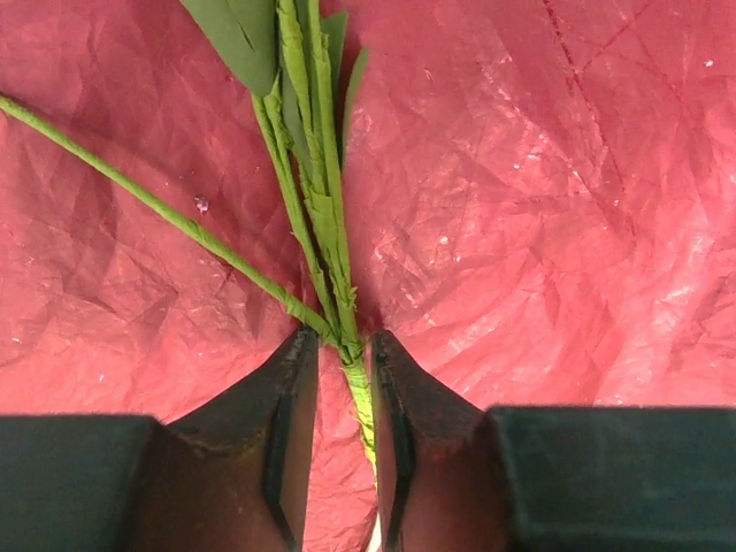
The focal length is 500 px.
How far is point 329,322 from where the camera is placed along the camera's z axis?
13.7cm

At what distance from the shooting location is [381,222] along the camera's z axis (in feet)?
0.412

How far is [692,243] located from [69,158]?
0.529 ft

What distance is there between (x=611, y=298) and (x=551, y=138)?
5.8 cm

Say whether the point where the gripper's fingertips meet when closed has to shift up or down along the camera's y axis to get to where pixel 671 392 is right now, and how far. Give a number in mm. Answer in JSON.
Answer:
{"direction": "down", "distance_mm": 20}

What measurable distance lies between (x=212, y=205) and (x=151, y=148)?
1.8 centimetres

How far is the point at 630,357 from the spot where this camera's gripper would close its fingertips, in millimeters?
96

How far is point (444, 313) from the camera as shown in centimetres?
14.6

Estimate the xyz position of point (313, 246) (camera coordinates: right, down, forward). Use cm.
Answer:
(-1.4, -0.7, 12.6)

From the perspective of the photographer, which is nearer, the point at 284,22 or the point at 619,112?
the point at 284,22

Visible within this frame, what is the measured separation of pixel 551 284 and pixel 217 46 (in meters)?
0.109

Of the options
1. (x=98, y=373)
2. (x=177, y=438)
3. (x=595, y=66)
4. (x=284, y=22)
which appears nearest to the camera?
(x=177, y=438)

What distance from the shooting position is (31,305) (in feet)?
0.403

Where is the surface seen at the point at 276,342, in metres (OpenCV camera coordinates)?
(-0.026, 0.019, 0.139)

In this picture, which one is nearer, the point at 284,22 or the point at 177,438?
the point at 177,438

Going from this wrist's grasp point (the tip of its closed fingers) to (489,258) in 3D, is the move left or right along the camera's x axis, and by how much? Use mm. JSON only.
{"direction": "right", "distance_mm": 41}

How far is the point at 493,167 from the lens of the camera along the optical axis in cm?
12.4

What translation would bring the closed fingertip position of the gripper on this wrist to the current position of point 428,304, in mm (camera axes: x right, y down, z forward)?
(25, -11, -6)

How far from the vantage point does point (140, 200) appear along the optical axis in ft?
0.364

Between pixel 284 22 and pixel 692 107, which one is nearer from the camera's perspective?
pixel 284 22

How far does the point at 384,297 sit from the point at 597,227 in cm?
6.2

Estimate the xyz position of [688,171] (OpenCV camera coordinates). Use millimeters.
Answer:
(84, -27, 132)

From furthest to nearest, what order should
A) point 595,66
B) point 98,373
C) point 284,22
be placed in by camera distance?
point 98,373, point 595,66, point 284,22

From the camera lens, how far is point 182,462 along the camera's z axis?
36 millimetres

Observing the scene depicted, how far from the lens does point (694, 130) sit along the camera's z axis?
0.126m

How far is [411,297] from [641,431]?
0.107 m

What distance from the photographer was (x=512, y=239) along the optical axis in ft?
0.448
